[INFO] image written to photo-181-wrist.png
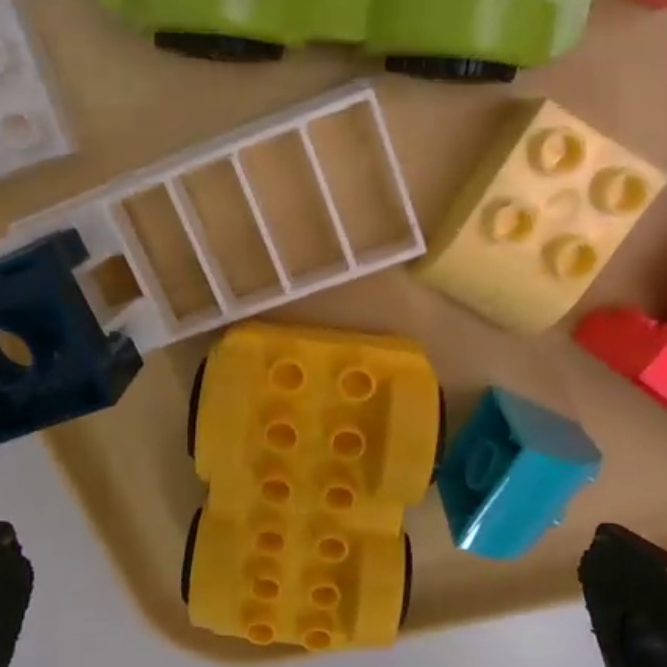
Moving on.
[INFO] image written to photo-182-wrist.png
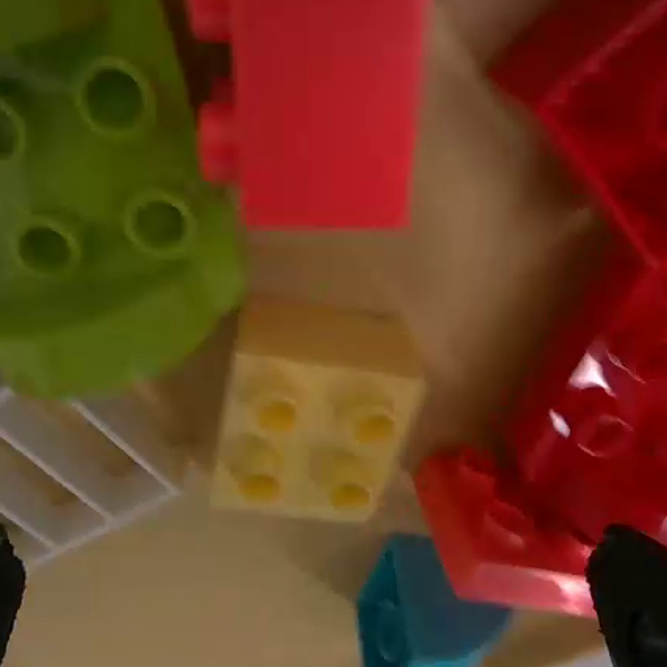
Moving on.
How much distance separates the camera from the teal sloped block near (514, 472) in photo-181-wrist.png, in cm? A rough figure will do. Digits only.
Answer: 15
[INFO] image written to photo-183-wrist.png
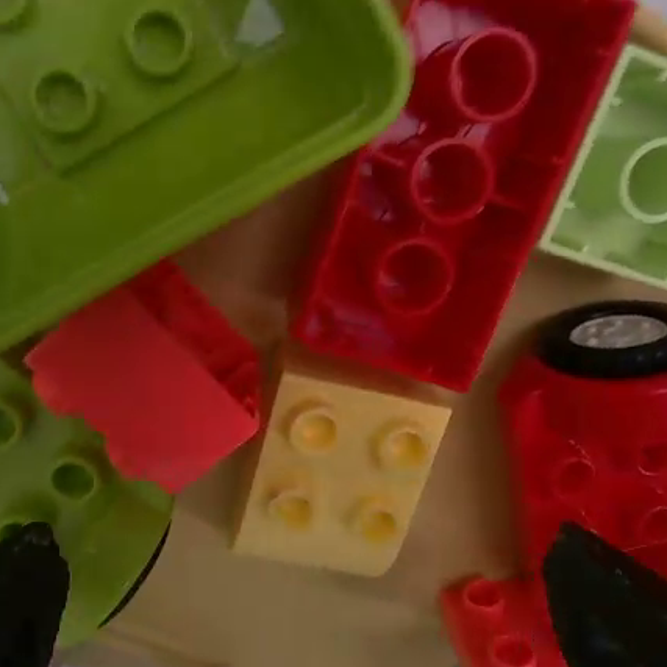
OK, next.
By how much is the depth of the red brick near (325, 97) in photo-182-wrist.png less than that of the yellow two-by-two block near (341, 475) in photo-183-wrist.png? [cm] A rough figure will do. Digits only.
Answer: 5
